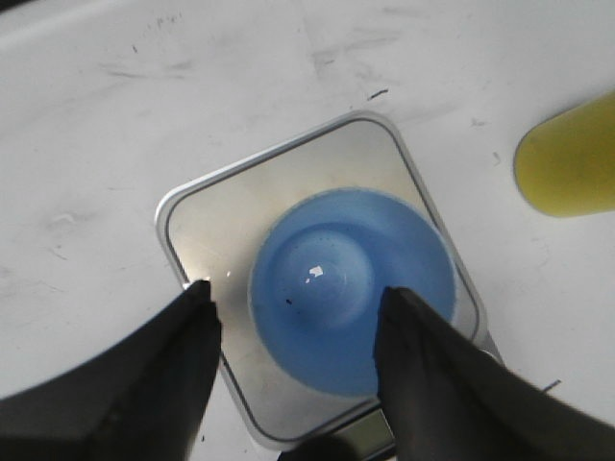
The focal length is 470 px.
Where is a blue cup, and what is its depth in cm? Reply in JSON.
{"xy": [347, 244], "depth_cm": 21.1}
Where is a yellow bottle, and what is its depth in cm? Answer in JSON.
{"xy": [564, 158], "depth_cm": 26.4}
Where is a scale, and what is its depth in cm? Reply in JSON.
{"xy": [214, 221], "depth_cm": 24.2}
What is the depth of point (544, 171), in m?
0.28
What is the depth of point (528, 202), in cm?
30.6
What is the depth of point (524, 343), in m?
0.29
